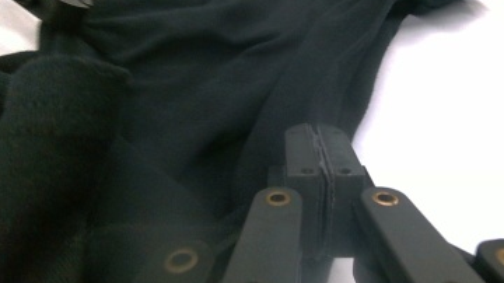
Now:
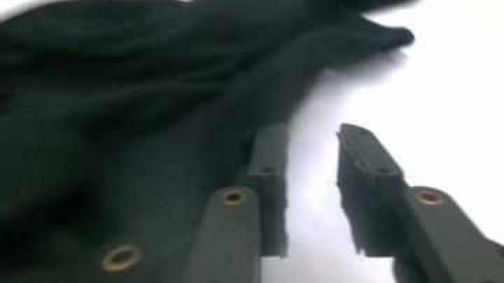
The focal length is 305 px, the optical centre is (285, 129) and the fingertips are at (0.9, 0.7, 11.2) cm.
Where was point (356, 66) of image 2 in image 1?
[439, 13]
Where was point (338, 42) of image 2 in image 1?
out of view
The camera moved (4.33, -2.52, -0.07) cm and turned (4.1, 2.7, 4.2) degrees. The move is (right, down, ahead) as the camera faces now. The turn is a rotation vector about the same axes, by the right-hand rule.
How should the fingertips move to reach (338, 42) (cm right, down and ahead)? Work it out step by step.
Match in image 1: out of view, so can't triangulate
Estimated depth: about 21.3 cm
Right of the camera = (x - centre x) * depth / focal length = (338 - 285) * 21.3 / 305 = 3.7 cm
Down from the camera = (y - centre y) * depth / focal length = (42 - 129) * 21.3 / 305 = -6.1 cm
Offset = (right, down, depth) - fingertips = (3.7, -6.1, 21.3) - (0.9, 0.7, 11.2) = (2.8, -6.8, 10.1) cm
If I closed now, would that point be between the fingertips? no
